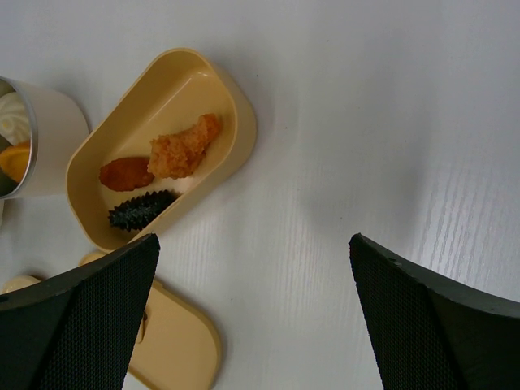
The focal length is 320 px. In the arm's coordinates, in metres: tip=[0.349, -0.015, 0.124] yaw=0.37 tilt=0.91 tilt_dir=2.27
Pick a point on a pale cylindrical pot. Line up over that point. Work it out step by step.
Pale cylindrical pot: at (57, 119)
Spot straight below the gripper: (307, 219)
Error right in the image ≈ -0.235 m
Error up in the image ≈ 0.089 m
Image right, in the arm's axes = (cos(yaw), sin(yaw)) = (cos(0.37), sin(0.37)) = (0.932, 0.362)
Image up, in the arm's axes = (-sin(yaw), cos(yaw)) = (-0.362, 0.932)
Move = error right × image right + error up × image up = -0.235 × (0.932, 0.362) + 0.089 × (-0.362, 0.932) = (-0.251, -0.002) m
Goal = tip + move = (0.349, -0.015) + (-0.251, -0.002) = (0.098, -0.017) m
Length of the move = √((-0.251)² + (-0.002)²) = 0.251 m
Lined up already (within 0.02 m)? 0.251 ≥ 0.02, so no
